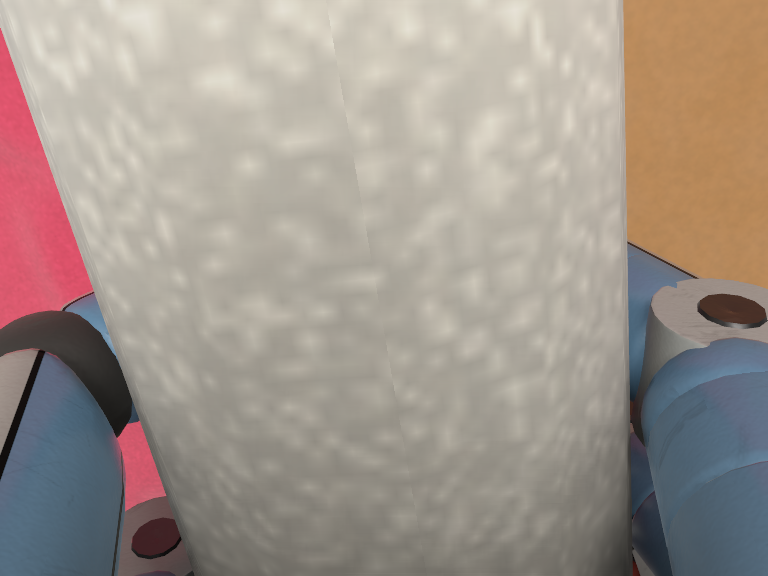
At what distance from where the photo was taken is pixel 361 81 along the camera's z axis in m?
0.043

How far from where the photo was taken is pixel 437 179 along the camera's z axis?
0.047 metres

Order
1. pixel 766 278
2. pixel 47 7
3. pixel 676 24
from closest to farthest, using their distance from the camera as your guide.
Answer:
pixel 47 7 → pixel 676 24 → pixel 766 278

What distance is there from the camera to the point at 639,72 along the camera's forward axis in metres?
0.346

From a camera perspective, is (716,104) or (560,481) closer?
(560,481)

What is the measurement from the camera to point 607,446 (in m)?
0.066

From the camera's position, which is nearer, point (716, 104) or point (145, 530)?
point (145, 530)

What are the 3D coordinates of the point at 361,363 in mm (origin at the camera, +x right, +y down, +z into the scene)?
(-2, 6, 51)

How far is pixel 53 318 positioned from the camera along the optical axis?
84 millimetres

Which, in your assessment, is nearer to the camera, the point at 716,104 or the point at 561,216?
the point at 561,216

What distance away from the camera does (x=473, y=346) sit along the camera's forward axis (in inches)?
2.05

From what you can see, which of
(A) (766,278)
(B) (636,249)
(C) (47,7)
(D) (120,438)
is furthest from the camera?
(D) (120,438)

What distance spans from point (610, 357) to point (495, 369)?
1.5cm

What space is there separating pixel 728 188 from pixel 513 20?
0.376 metres

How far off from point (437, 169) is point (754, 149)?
1.233 feet

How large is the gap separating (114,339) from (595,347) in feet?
0.148

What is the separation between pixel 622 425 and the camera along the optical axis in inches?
2.65

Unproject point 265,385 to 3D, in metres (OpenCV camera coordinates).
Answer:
(-0.009, 0.007, 0.052)

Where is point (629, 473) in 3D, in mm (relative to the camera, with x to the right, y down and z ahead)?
(28, 21, 79)

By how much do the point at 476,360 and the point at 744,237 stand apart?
389 millimetres

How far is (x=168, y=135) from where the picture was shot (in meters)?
0.045

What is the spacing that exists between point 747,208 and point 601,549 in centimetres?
36.4

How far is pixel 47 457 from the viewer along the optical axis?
6.2 cm
